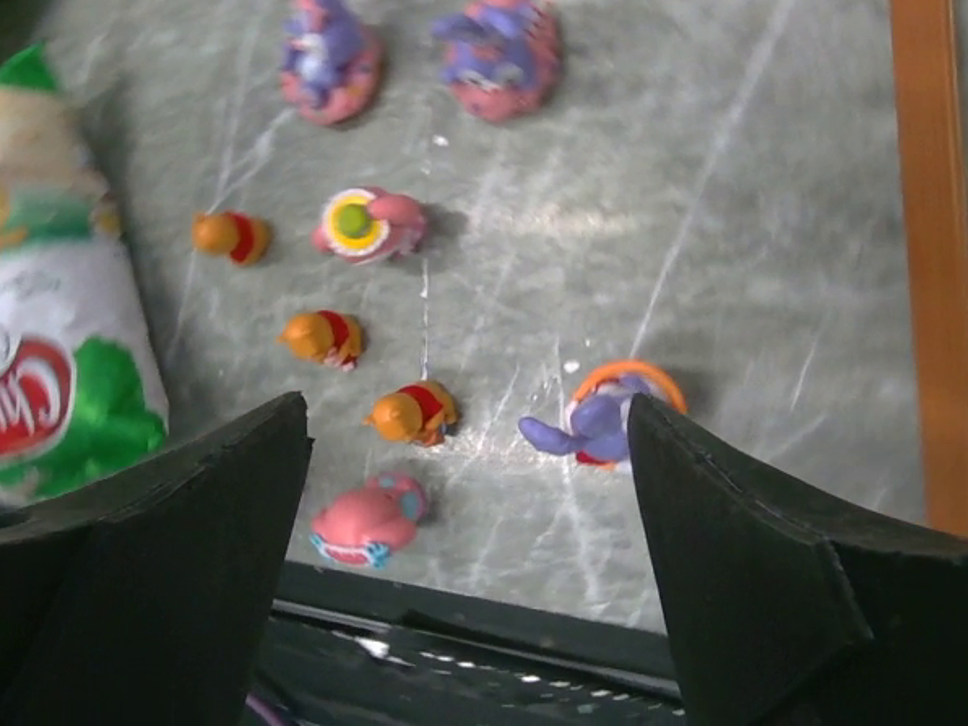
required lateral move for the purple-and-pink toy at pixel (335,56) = left
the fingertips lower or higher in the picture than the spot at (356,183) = lower
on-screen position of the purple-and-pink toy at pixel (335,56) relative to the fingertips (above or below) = above
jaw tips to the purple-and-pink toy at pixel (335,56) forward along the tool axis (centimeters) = 24
